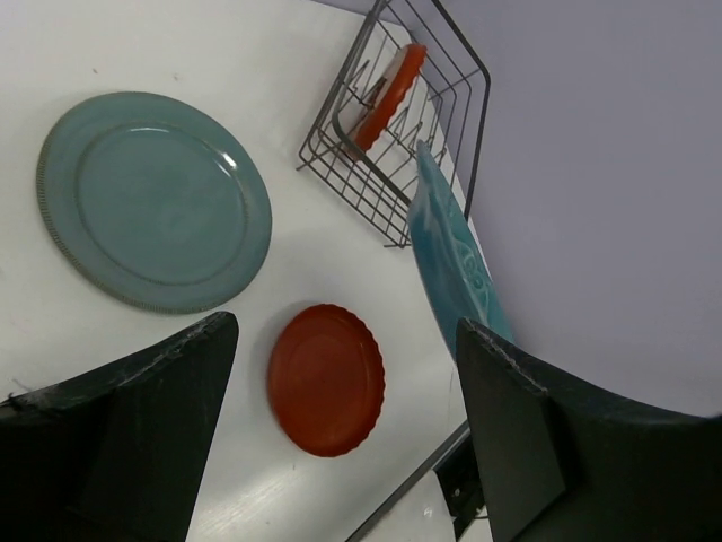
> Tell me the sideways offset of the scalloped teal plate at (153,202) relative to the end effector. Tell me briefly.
Close to 19.4 centimeters to the left.
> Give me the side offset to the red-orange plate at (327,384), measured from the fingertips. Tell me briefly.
3.5 centimeters to the left.
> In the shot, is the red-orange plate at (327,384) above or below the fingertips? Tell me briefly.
The red-orange plate at (327,384) appears below the fingertips in the shot.
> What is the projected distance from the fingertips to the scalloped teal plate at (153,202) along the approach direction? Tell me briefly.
23.7 centimeters.
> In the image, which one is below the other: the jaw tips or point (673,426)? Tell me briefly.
Point (673,426) appears below the jaw tips in the image.
